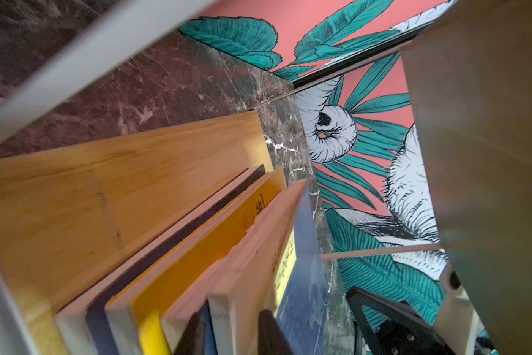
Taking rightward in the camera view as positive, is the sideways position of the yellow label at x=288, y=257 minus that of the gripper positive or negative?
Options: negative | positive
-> positive
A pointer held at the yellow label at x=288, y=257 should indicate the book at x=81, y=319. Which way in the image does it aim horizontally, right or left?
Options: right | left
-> left
